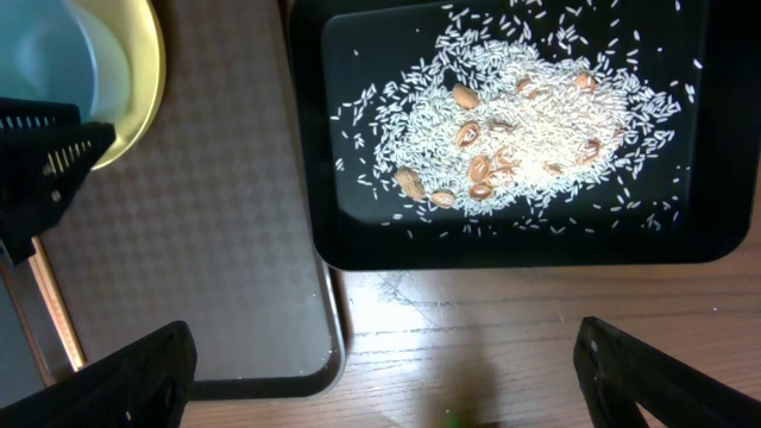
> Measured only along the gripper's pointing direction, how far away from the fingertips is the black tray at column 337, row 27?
It's 22.9 centimeters.
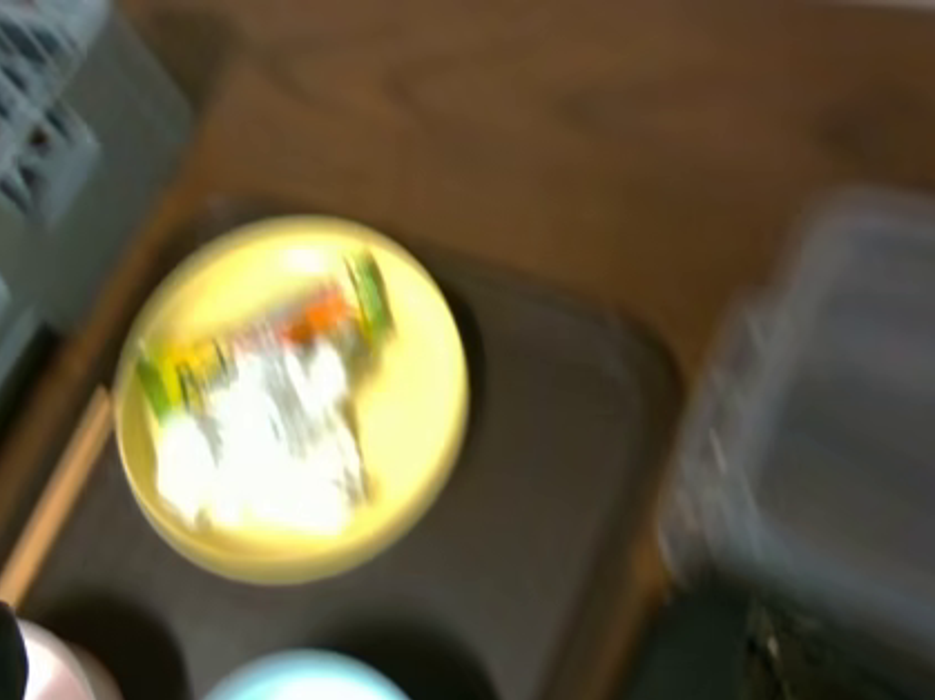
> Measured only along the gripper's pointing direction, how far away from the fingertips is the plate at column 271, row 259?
It's 32.2 centimeters.
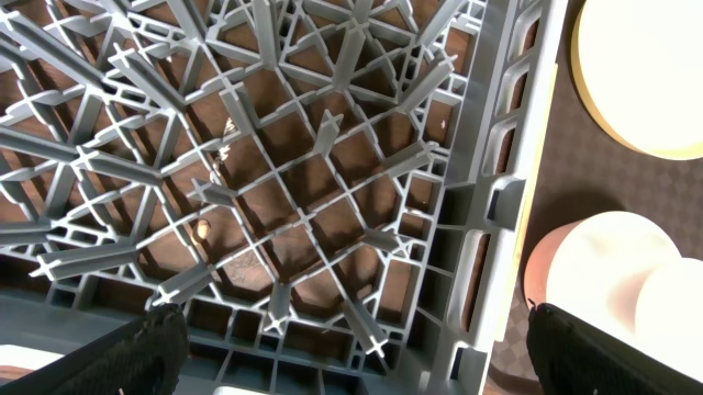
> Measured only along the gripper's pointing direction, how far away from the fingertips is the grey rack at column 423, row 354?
It's 10.4 centimeters.
